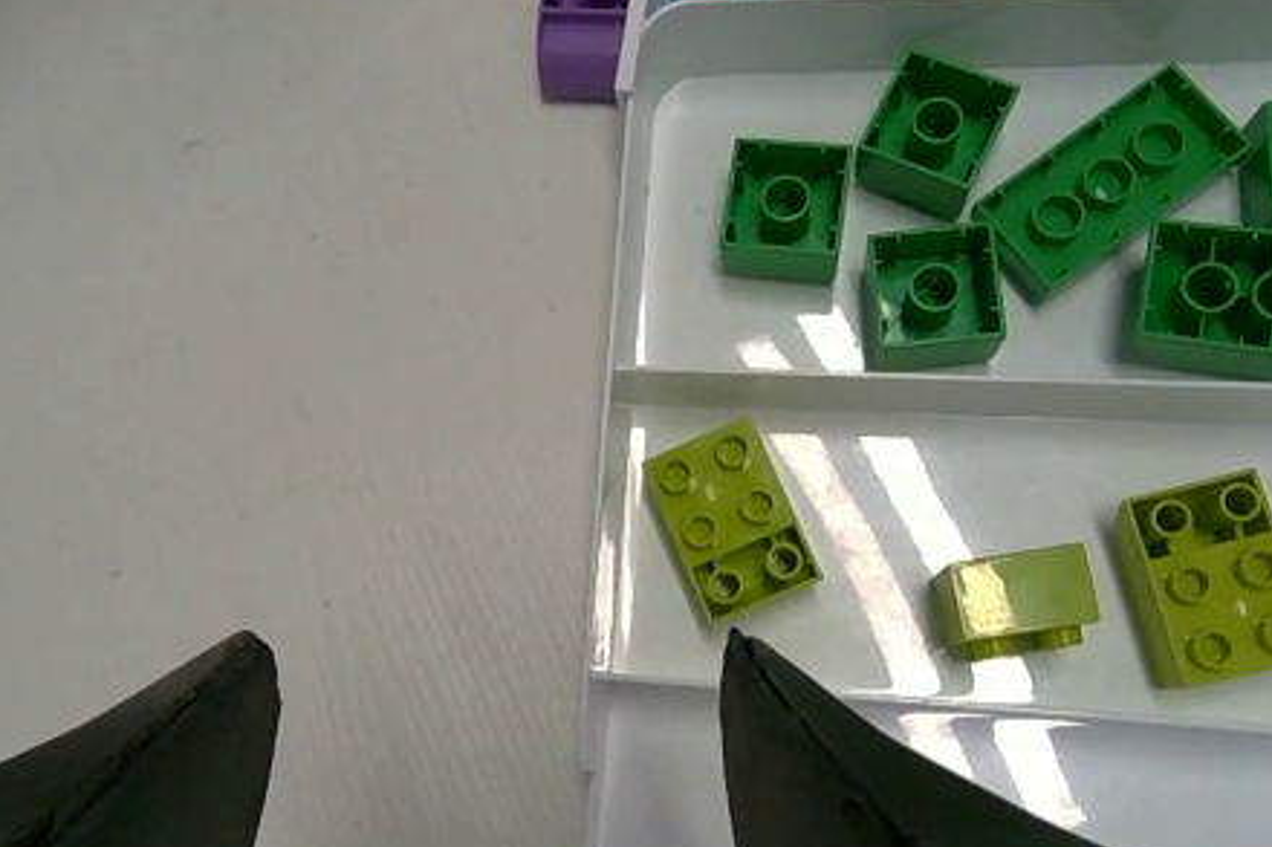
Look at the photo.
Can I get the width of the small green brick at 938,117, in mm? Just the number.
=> 31
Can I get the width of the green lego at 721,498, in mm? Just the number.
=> 32
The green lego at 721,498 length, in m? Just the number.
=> 0.046
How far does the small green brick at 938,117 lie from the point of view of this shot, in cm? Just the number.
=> 30.3
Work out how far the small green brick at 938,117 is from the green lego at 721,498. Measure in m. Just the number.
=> 0.119
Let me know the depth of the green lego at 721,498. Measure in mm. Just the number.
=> 297
